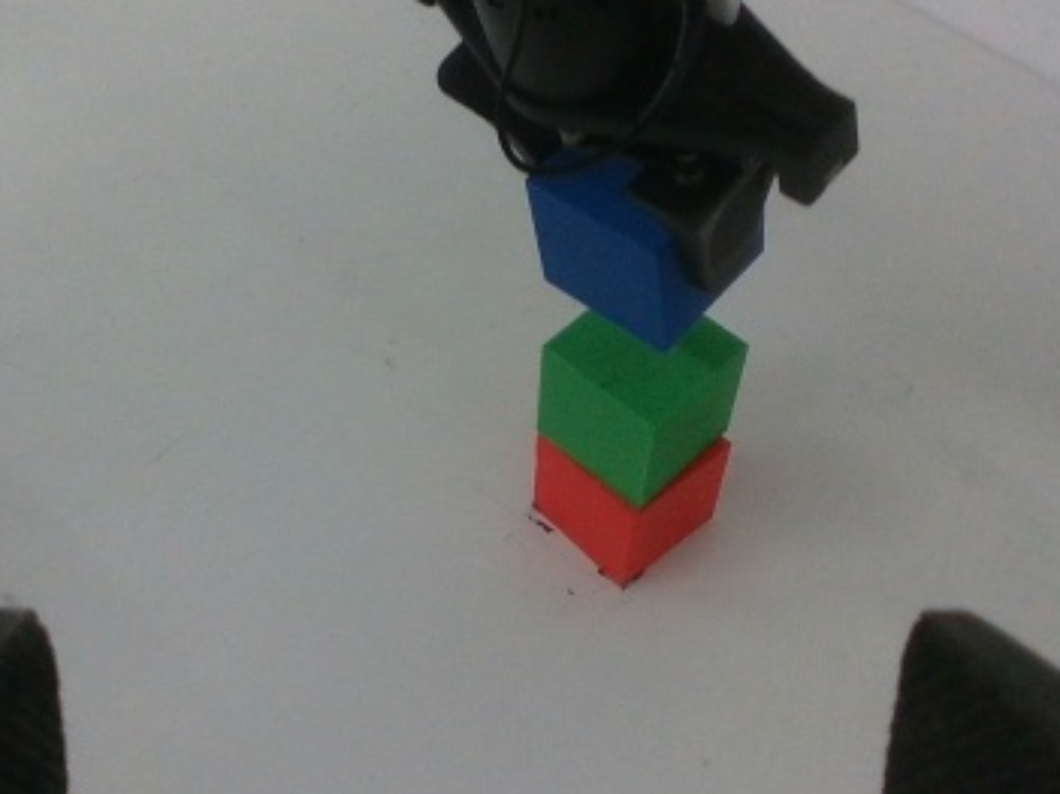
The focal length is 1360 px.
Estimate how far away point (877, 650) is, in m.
0.50
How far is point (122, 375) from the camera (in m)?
0.59
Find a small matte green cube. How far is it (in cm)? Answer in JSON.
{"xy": [632, 409], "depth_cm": 43.7}
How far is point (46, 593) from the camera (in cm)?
52.8
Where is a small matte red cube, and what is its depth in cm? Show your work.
Position in the image: (626, 535)
Edge pixels: (535, 509), (713, 512)
Apparent size = sqrt((713 - 535)^2 + (512 - 509)^2) = 178 px
True size ≈ 6.7 cm
Distance from the camera = focal length * true size / apparent size = 1360 * 6.7 / 178 = 51.2 cm
